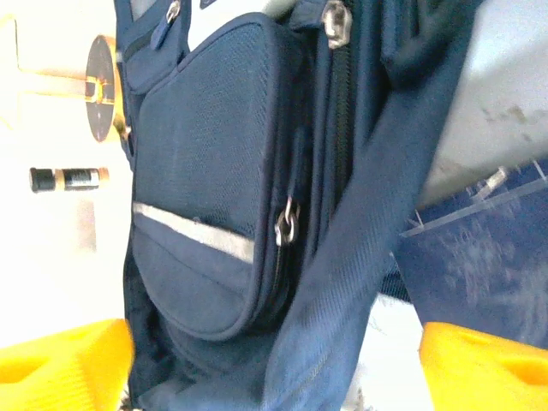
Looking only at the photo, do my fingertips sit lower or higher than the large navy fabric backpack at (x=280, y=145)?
lower
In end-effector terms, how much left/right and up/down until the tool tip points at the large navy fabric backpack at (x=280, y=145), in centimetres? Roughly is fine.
0 centimetres to the right and 4 centimetres up
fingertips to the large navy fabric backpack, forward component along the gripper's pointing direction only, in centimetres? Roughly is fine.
7 centimetres
